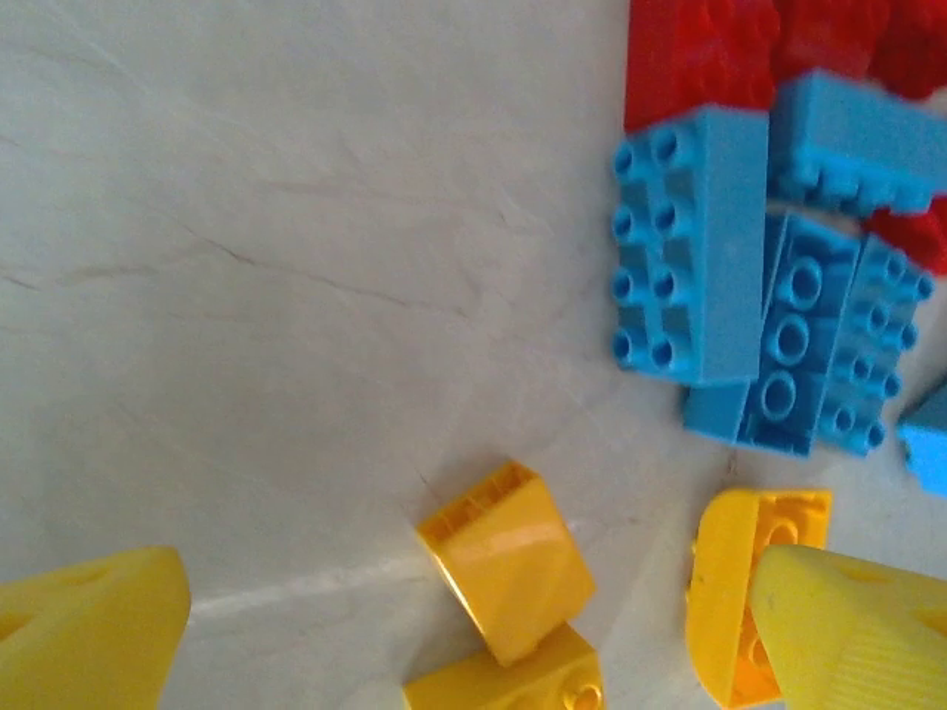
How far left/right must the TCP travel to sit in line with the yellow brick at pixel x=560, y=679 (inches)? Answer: 0.9 in to the right
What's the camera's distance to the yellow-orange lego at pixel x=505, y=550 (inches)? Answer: 5.4 in
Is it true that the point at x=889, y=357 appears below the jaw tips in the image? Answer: no
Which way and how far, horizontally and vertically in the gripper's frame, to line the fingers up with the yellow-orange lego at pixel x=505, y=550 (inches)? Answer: 0.4 in to the right / 1.2 in down
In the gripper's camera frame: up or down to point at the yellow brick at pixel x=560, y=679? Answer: down
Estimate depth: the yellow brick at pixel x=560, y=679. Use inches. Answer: 5.6 in
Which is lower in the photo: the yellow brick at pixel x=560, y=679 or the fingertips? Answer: the yellow brick at pixel x=560, y=679
